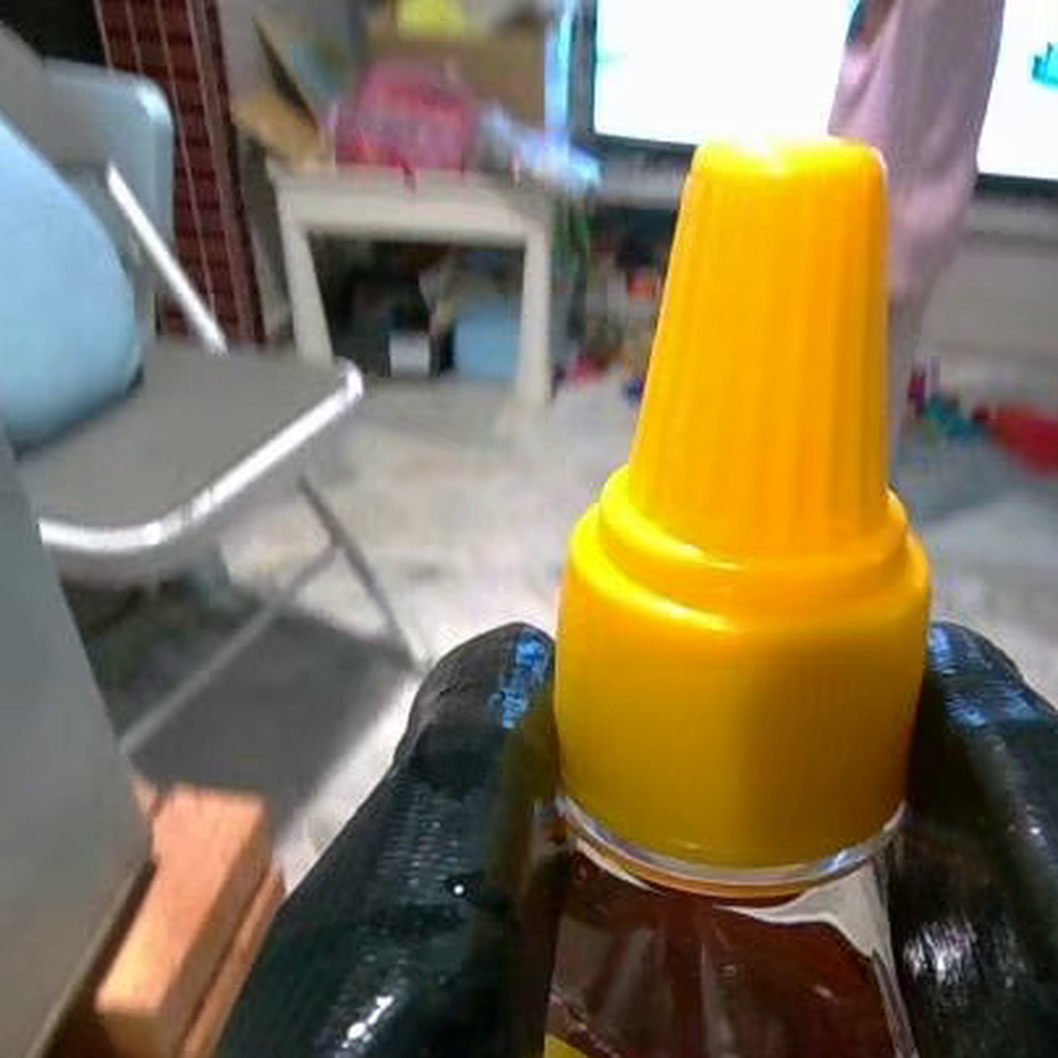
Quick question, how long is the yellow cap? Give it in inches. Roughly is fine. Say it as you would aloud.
two inches
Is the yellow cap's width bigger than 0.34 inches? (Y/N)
Y
